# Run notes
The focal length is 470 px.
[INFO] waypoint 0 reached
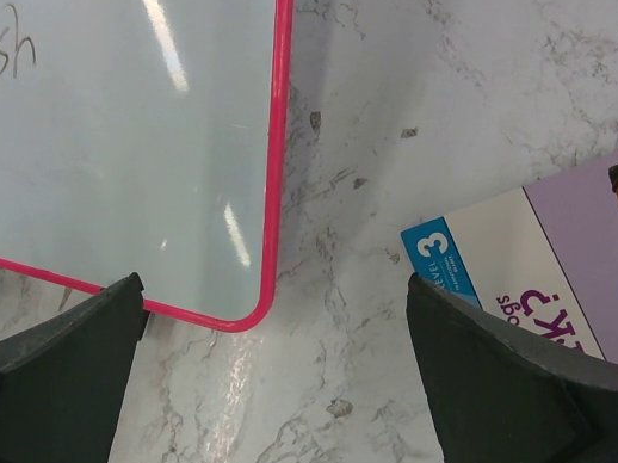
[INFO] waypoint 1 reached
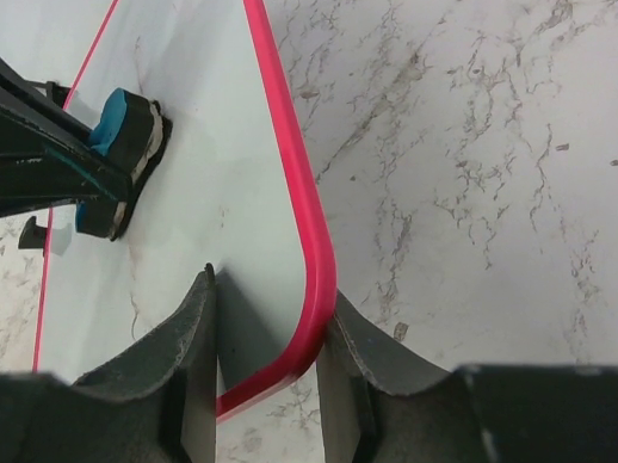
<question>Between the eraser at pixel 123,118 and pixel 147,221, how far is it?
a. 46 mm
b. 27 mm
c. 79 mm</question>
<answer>a</answer>
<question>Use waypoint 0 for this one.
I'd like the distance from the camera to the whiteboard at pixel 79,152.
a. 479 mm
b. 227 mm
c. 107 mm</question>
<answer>b</answer>
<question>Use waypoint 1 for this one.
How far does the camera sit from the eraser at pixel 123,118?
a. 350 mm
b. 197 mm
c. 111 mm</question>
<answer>b</answer>
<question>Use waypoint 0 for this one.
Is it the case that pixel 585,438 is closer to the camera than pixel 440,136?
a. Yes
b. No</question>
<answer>a</answer>
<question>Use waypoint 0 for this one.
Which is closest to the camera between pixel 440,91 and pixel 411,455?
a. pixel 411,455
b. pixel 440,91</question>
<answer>a</answer>
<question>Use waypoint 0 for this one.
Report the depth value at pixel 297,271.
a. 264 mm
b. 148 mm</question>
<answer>a</answer>
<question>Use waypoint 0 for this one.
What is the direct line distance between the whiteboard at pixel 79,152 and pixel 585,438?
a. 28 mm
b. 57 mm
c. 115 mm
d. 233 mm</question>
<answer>d</answer>
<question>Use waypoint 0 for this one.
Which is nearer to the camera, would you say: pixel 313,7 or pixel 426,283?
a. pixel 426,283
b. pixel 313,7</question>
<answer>a</answer>
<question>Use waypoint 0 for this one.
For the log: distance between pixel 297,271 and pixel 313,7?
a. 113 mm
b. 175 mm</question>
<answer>b</answer>
